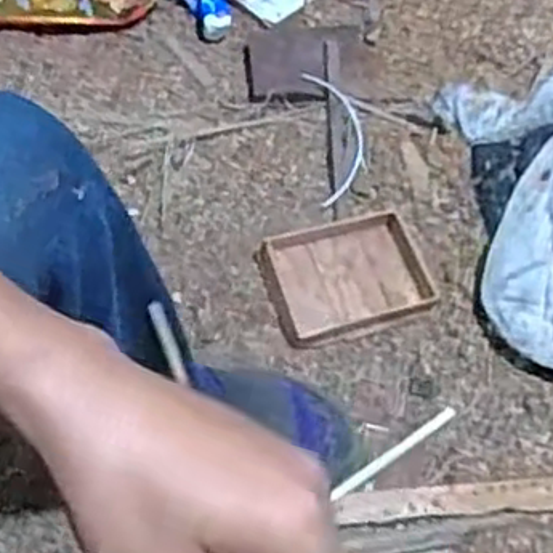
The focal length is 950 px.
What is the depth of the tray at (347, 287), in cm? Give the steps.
Opposite edges: (269, 298), (422, 258)
True size ≈ 16.9 cm
Size in pixels = √((422 - 269)² + (298 - 258)²) = 158 px
Distance from the camera = focal length × true size / size in pixels = 950 × 16.9 / 158 = 101.6 cm
